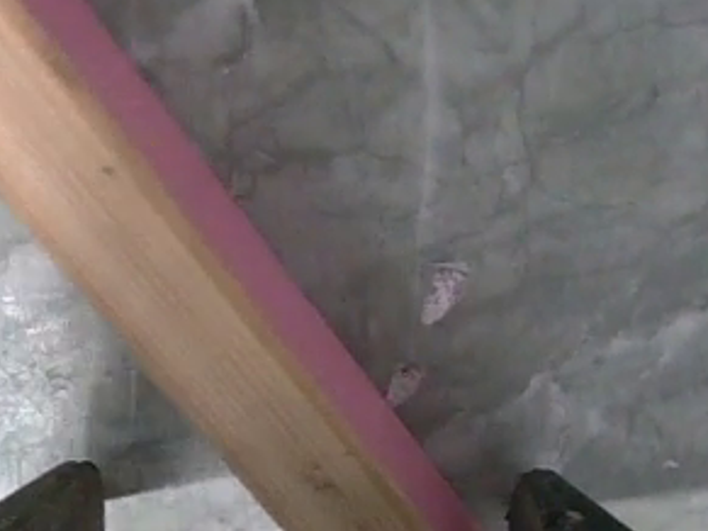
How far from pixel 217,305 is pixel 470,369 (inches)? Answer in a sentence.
I get 1.5 inches.
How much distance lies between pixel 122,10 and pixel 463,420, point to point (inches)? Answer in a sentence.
It comes to 2.8 inches.
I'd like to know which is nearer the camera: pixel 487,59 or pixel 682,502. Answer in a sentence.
It's pixel 487,59.
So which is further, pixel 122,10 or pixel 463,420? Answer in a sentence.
That would be pixel 463,420.
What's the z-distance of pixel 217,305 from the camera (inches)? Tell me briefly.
Roughly 4.9 inches.
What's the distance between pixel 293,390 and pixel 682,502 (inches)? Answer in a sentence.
They're about 2.5 inches apart.
